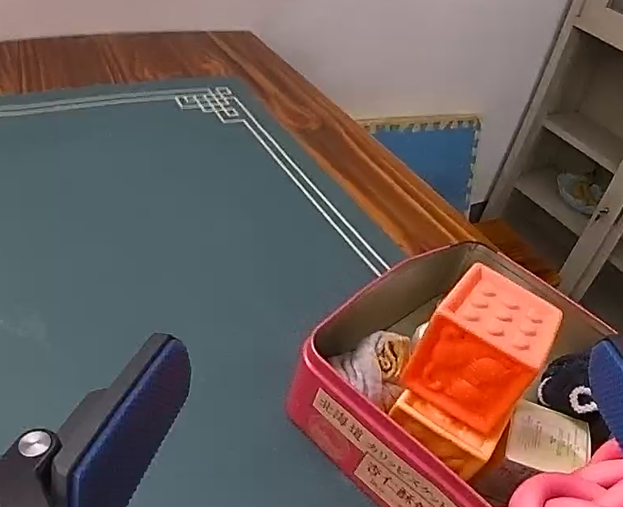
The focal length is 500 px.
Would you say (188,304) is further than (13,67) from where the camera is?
No

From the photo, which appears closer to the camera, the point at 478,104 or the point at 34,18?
the point at 34,18

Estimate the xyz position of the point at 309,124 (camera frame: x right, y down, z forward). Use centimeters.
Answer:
(-0.3, -14.3, 54.2)

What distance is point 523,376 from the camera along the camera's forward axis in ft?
0.611

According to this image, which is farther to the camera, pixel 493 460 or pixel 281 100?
pixel 281 100

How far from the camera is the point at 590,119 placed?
1400 mm

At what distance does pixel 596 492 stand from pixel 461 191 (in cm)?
120.8

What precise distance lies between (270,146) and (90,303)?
250 millimetres

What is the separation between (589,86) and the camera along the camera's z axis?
135.8 centimetres

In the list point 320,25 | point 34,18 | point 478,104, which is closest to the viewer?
point 34,18

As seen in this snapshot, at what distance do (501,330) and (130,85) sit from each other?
0.476m

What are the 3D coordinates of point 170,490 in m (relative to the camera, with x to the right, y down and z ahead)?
(-0.073, 0.118, 0.220)

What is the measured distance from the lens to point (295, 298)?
33.6 cm

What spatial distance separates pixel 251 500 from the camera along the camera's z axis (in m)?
0.225

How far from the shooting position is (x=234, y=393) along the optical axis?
0.271 meters

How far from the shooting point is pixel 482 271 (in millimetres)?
229

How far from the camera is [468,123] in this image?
1.186 metres

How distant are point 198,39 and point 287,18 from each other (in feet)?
0.621

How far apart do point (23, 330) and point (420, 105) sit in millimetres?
1010

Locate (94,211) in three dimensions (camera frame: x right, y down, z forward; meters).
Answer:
(-0.167, -0.027, 0.355)

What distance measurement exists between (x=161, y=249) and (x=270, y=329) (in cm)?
9.9

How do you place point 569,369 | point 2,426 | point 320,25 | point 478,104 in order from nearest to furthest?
point 2,426
point 569,369
point 320,25
point 478,104

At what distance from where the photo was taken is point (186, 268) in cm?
33.6
